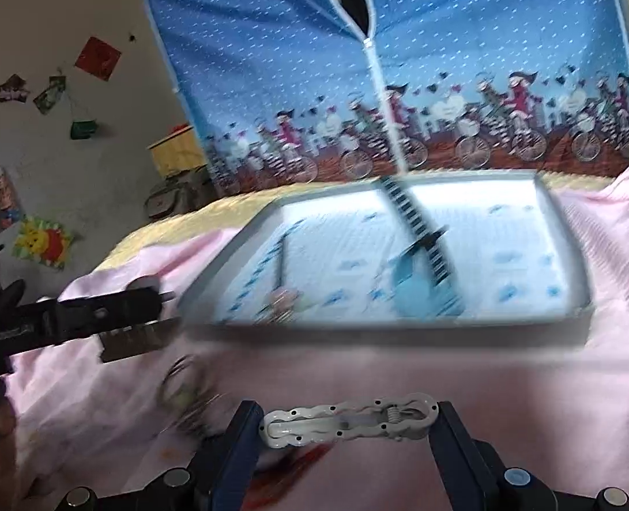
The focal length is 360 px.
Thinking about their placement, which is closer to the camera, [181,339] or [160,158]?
[181,339]

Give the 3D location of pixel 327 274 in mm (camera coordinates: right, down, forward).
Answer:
(12, 18, 341)

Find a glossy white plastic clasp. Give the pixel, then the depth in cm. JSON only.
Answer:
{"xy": [349, 426], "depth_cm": 10.1}

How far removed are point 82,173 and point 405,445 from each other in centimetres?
244.6

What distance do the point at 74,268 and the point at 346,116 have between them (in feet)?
6.004

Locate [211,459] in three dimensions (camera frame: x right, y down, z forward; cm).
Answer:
(-2.7, 5.0, 7.5)

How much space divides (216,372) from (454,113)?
92.4 centimetres

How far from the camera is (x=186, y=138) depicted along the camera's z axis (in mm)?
1546

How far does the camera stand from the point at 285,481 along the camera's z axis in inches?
6.01

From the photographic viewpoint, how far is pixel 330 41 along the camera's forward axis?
932 mm

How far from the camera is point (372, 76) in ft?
3.070

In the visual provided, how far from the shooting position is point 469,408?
163mm

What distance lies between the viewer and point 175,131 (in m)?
1.621

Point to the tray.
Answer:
(387, 286)

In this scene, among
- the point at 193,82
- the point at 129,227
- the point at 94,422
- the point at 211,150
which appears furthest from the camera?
the point at 129,227

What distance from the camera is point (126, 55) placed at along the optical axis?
2.148 m

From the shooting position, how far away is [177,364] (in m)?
0.297

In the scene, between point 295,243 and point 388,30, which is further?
point 388,30

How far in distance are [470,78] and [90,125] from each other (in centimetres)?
222.8
